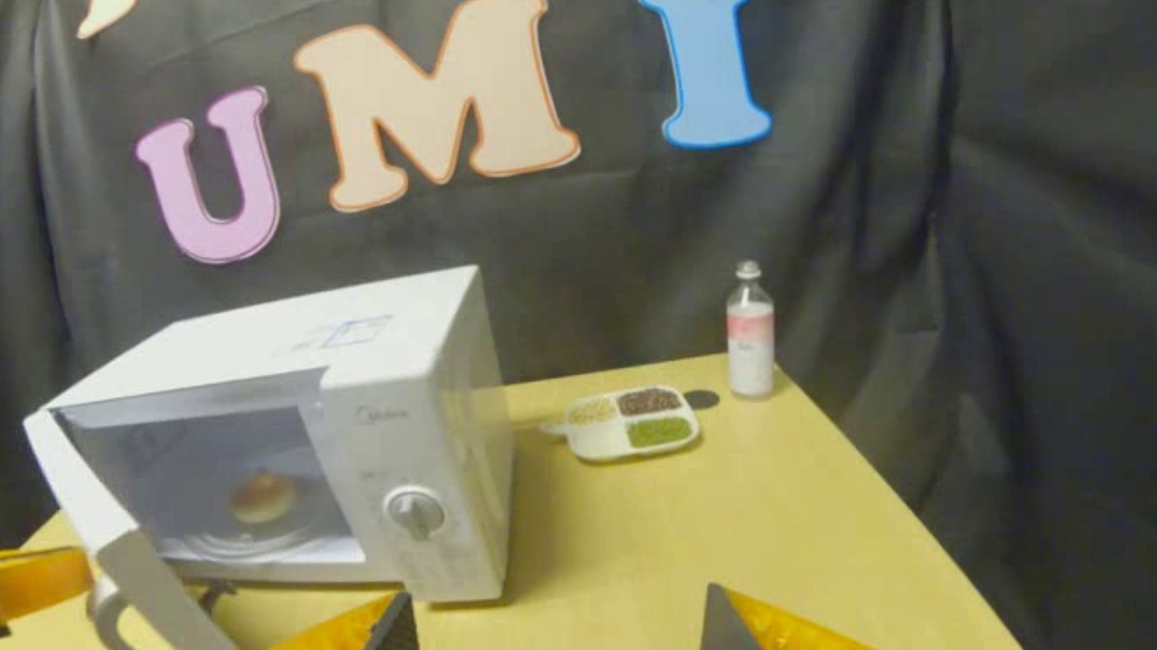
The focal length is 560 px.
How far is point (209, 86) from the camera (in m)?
0.638
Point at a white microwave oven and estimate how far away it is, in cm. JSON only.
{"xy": [336, 442], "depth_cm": 39.0}
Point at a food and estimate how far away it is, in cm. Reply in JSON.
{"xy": [261, 491], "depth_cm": 53.2}
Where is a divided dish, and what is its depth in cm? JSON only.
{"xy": [632, 421], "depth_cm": 67.2}
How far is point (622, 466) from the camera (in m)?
0.601
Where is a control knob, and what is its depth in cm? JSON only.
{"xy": [417, 514], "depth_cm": 37.3}
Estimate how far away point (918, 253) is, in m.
0.718
